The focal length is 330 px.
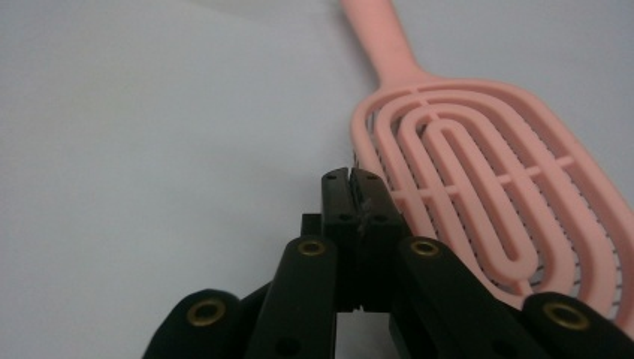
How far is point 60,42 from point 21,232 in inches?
5.18

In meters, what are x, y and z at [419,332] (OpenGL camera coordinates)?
(0.021, -0.031, -0.065)

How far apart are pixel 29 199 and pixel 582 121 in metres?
0.267

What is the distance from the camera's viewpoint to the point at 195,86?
0.592 ft

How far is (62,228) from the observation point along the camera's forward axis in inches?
5.36

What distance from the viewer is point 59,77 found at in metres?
0.185

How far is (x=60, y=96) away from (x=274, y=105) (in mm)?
119

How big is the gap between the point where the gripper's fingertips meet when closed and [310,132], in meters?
0.059

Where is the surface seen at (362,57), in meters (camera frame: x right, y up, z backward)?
(0.027, 0.072, -0.191)

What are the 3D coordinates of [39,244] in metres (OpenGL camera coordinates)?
(-0.113, -0.027, -0.132)

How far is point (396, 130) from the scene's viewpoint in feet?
0.465

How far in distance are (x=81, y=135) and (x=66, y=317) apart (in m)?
0.090

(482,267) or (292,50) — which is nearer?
(482,267)

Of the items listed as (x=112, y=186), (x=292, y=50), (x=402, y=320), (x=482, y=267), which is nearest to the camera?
(x=402, y=320)

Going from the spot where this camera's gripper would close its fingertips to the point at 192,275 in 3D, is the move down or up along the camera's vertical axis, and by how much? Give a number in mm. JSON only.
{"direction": "down", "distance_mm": 31}

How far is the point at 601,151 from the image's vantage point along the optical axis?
154 millimetres

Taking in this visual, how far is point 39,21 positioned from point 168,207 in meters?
0.181

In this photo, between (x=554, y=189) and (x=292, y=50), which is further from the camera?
(x=292, y=50)

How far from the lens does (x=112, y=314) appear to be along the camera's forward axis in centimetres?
11.8

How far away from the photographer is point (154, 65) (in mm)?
190

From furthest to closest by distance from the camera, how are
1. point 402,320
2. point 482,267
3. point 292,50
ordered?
point 292,50, point 482,267, point 402,320

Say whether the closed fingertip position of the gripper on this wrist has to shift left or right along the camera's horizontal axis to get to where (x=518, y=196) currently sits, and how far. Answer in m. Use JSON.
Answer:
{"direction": "right", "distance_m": 0.054}

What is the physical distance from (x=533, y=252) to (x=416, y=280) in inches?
1.98

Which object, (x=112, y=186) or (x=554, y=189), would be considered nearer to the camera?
(x=554, y=189)

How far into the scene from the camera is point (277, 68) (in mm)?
187

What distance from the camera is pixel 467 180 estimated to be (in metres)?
0.107

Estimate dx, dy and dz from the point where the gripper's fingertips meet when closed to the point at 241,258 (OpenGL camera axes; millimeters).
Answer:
(-39, -25, -16)
